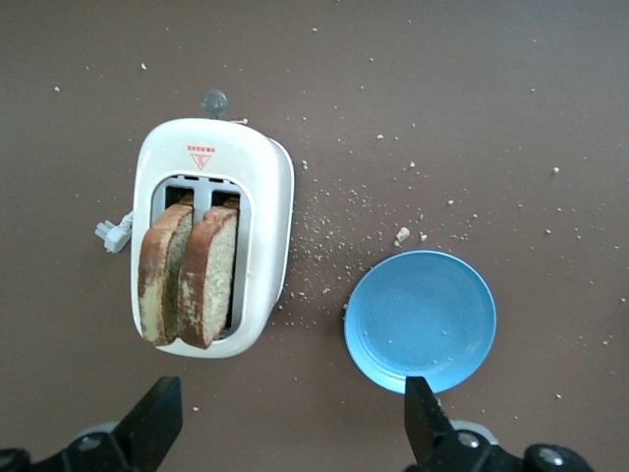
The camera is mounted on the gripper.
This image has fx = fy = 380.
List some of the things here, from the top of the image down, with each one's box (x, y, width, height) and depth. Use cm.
1. white toaster: [131, 118, 163, 240], 32.5 cm
2. bread slice: [138, 198, 56, 147], 27.3 cm
3. bread slice: [179, 202, 59, 146], 26.8 cm
4. blue plate: [345, 251, 151, 142], 50.8 cm

